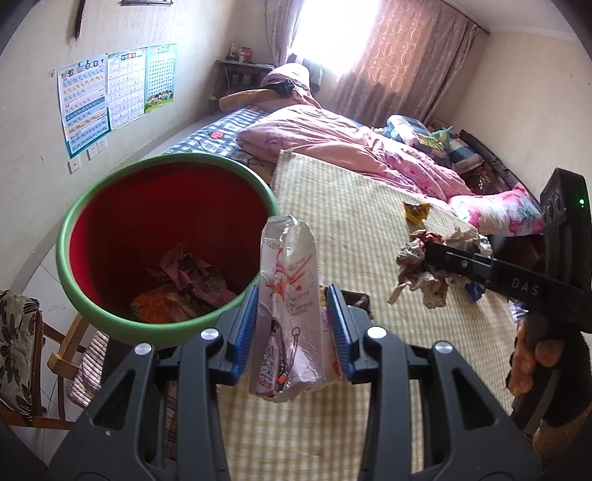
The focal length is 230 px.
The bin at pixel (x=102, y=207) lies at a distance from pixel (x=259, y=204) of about 7.8 inches.
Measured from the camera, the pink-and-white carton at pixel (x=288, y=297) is 4.1 inches away.
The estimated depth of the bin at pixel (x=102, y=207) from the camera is 7.9 inches.
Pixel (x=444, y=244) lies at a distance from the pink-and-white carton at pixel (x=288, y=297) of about 5.4 inches.
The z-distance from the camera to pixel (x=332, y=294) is 4.2 inches.
